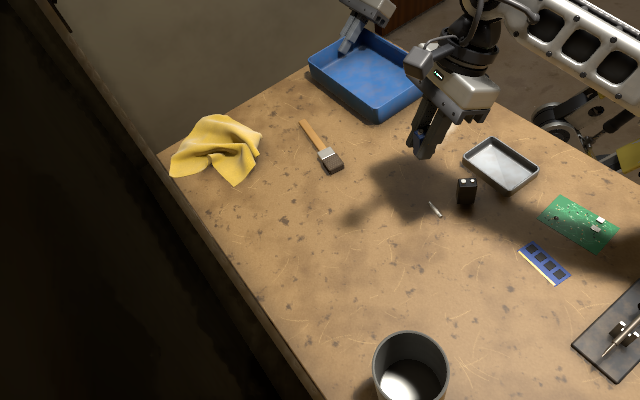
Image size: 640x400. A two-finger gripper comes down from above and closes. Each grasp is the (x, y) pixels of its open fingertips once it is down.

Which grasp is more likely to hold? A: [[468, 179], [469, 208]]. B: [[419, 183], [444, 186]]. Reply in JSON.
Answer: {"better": "A", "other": "misses"}

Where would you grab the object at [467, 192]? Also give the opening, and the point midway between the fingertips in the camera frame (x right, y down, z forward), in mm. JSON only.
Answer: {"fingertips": [[450, 188], [481, 200]], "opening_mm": 50, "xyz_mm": [223, -9, 668]}

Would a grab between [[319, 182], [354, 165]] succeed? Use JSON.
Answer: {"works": false, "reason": "off_balance"}

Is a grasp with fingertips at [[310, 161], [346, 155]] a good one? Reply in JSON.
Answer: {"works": true}

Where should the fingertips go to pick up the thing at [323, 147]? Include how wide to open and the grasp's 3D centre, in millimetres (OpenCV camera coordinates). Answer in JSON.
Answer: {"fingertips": [[304, 158], [337, 143]], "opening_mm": 68, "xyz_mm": [2, -89, 794]}

